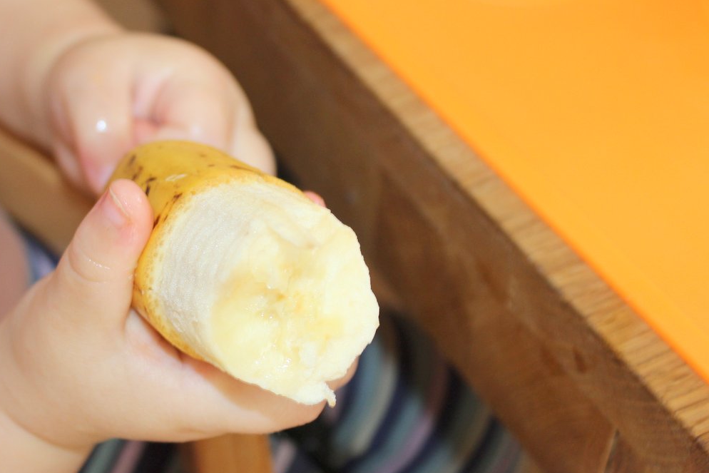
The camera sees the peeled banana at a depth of 0.242 meters.
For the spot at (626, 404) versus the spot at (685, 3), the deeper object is the spot at (685, 3).
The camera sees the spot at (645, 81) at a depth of 0.331 meters.
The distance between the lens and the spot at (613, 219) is 0.297 meters.
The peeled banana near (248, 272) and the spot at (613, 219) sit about 0.103 meters from each other.
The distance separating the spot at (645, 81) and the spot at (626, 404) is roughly 0.099 meters.
